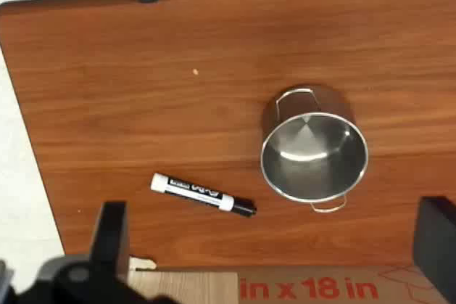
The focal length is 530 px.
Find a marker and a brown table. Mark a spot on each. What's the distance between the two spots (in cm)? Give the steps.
Marker: pixel (203, 194), depth ≈ 59.0 cm
Brown table: pixel (124, 105), depth ≈ 55.1 cm
Difference across the image ≈ 12.6 cm
Depth difference = 59.0 - 55.1 = 3.9 cm
Total distance = √(difference across the image² + depth difference²) = √(12.6² + 3.9²) = 13.2 cm
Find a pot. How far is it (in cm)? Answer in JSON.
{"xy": [314, 158], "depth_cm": 55.4}
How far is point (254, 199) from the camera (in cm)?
60.7
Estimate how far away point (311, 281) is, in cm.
63.8
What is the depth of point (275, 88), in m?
0.524
